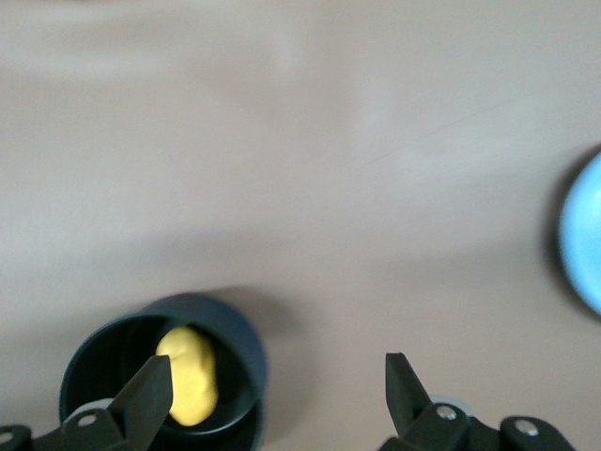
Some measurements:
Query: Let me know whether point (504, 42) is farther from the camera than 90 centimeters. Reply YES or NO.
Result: NO
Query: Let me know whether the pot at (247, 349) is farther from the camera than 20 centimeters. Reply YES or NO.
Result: YES
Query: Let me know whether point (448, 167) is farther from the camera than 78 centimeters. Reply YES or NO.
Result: NO
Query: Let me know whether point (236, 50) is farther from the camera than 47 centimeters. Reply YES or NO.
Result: NO
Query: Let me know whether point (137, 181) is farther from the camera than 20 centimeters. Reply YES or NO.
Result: YES
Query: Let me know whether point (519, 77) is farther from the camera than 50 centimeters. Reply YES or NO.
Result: NO
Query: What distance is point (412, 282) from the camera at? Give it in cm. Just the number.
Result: 37.5
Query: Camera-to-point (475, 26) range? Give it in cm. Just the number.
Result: 35.7
